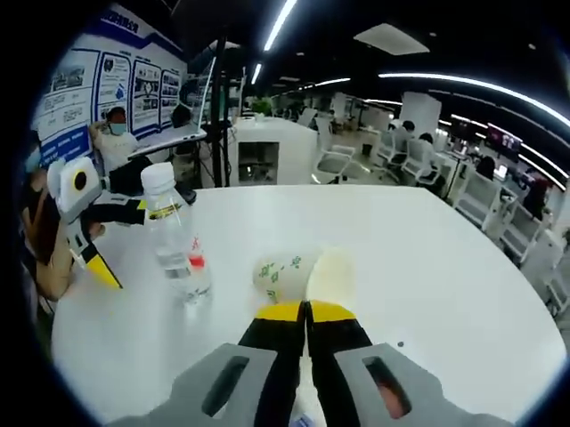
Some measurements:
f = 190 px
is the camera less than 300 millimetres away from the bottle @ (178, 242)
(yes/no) yes
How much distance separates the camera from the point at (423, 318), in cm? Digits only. 20.7
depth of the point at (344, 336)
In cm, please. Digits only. 7.1
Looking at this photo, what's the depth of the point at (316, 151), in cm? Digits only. 199.7
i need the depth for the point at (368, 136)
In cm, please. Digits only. 423.5
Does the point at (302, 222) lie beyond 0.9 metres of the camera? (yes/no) no
